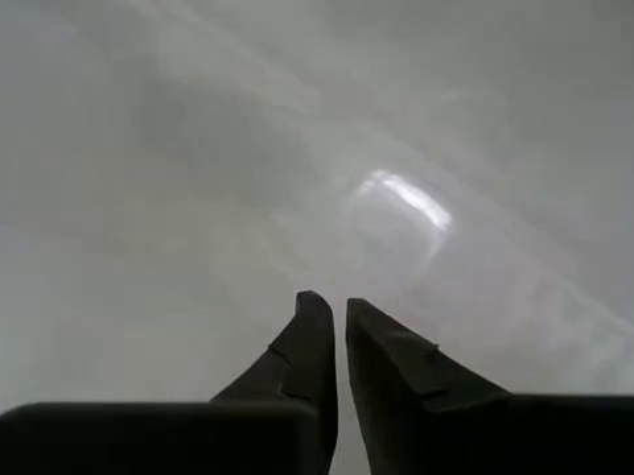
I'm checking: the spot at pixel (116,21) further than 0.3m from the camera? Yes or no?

No

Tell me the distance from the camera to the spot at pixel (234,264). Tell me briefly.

Maybe 0.176m.

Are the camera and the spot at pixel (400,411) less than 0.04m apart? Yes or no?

No

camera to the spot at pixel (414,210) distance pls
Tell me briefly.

Roughly 0.169m.

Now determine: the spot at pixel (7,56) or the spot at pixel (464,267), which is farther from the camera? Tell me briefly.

The spot at pixel (7,56).

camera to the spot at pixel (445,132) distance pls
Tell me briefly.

0.173m.

